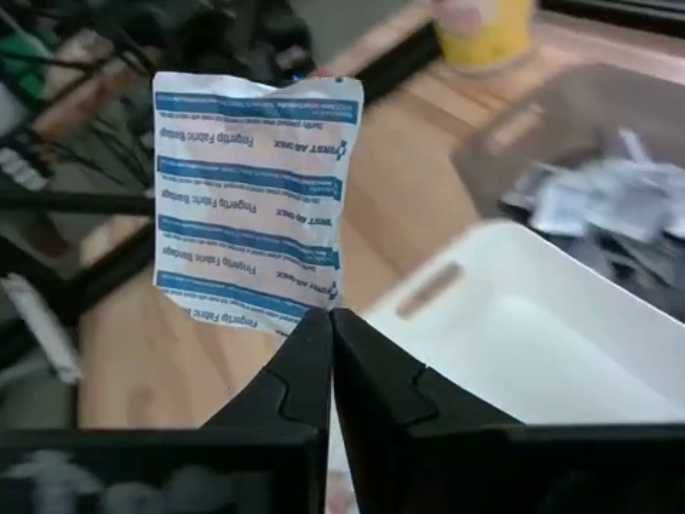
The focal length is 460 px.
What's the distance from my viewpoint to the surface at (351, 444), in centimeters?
It's about 9cm away.

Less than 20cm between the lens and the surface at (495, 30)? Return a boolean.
false

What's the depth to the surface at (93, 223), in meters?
I'd estimate 0.75m.

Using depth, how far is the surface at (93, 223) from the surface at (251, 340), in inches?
That's roughly 18in.

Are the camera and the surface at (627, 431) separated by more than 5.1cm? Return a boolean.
false

